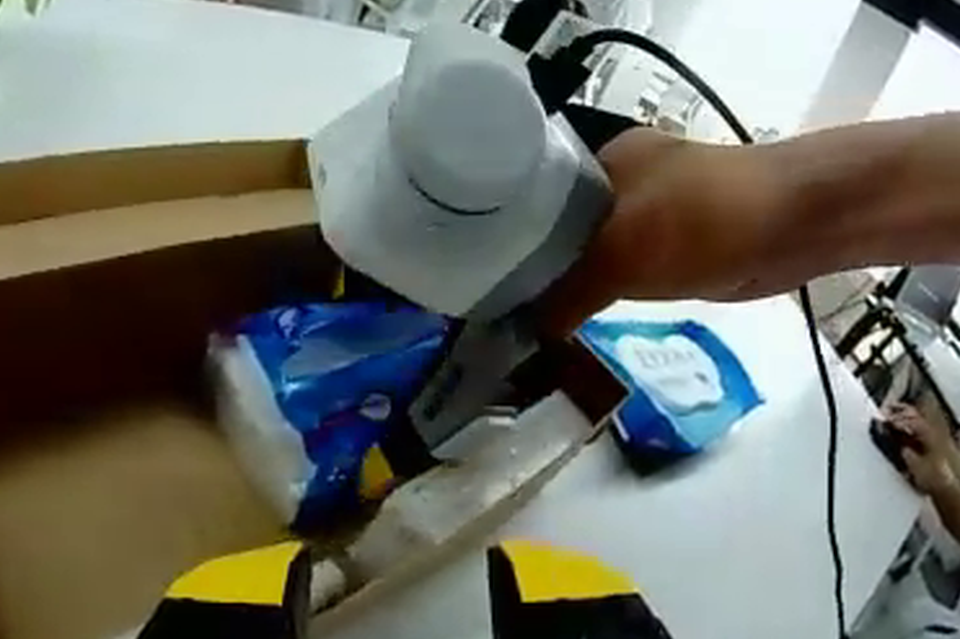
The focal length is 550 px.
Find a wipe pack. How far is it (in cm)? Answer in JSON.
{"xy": [314, 379], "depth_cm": 22.8}
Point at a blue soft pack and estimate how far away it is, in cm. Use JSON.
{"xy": [692, 389], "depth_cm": 35.8}
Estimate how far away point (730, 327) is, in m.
0.557
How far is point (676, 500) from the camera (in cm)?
32.3
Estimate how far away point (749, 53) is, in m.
4.073
